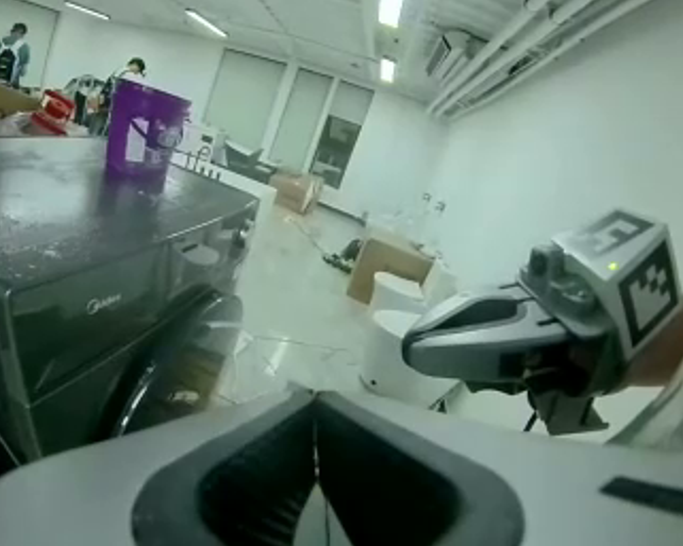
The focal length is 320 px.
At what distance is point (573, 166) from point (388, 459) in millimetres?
2111

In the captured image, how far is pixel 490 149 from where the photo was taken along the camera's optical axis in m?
2.962

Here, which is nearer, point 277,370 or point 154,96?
point 154,96

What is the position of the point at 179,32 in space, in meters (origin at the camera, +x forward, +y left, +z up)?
(4.342, 2.861, 4.266)

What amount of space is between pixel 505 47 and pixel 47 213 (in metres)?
3.128

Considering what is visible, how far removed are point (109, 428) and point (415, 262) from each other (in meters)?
2.929

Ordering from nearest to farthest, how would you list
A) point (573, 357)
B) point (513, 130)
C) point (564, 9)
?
point (573, 357), point (564, 9), point (513, 130)

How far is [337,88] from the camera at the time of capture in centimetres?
466.8

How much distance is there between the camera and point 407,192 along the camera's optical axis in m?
4.968

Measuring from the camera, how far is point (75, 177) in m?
0.430

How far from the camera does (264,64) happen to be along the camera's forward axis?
4.632 meters

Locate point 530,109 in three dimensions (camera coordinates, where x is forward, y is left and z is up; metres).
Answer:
(2.252, -1.591, 1.300)

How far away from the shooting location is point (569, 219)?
1.538 meters

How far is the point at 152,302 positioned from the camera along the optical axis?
0.399 meters

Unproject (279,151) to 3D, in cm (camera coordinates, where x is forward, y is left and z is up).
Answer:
(507.2, 103.0, 204.1)

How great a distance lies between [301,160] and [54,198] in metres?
5.060

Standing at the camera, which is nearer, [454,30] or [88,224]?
[88,224]

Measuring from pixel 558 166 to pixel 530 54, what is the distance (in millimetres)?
1248

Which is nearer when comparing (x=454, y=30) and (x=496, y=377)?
(x=496, y=377)

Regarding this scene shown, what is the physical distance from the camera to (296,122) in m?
4.897

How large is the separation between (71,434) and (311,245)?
3.948m

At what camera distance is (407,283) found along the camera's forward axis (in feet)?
9.574

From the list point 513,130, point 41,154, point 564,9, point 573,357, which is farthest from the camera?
point 513,130
